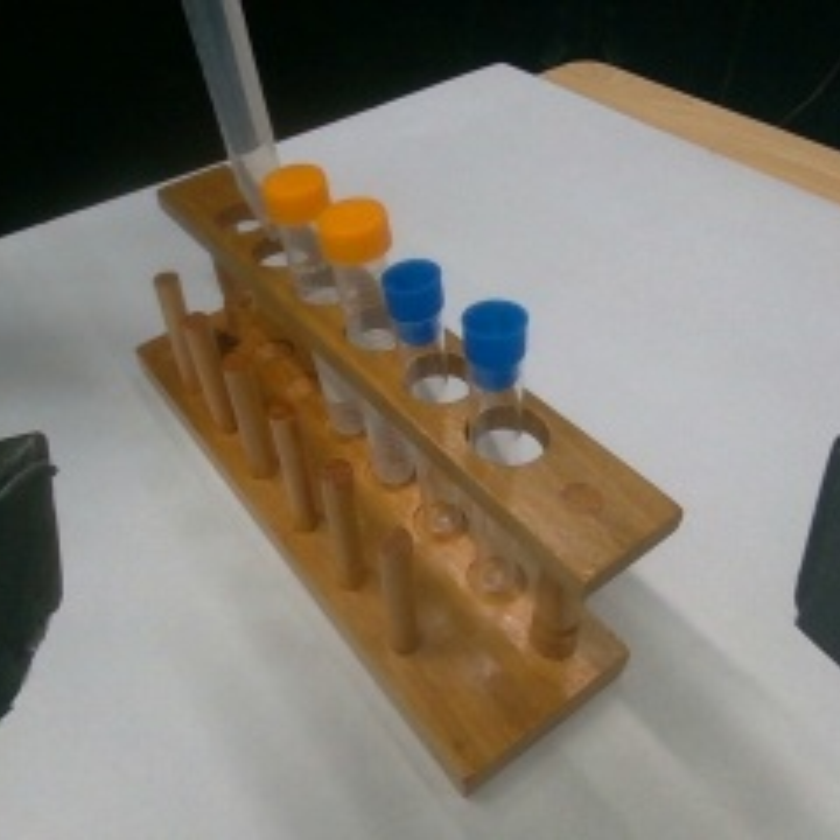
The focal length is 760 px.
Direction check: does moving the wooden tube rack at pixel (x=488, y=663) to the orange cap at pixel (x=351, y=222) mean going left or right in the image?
Left.
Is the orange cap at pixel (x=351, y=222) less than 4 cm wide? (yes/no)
Yes.
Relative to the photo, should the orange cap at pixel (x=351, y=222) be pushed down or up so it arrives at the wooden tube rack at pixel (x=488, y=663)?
Down.
